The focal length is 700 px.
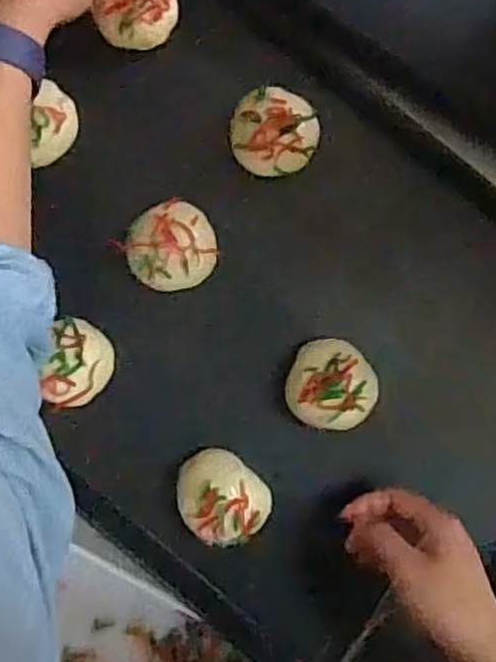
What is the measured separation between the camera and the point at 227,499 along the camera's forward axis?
536 millimetres

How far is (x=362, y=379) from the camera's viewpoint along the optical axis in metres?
0.544

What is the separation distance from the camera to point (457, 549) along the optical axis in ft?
1.645

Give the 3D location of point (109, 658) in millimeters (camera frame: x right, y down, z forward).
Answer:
(-111, 254, 588)

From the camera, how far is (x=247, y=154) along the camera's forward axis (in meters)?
0.536

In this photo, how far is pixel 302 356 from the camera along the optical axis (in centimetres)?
54.5

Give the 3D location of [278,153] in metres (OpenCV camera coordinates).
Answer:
(0.023, -0.139, 0.527)

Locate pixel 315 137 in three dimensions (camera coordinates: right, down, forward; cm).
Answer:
(5.2, -15.2, 53.2)

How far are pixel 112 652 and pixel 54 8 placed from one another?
483mm

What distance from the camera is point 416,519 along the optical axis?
0.514 meters

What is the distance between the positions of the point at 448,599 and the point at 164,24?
1.501 ft

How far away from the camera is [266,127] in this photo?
51.8 cm

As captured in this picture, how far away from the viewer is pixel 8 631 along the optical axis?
26.0cm

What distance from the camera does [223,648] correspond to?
0.595 m

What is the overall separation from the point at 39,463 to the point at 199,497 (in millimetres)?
243
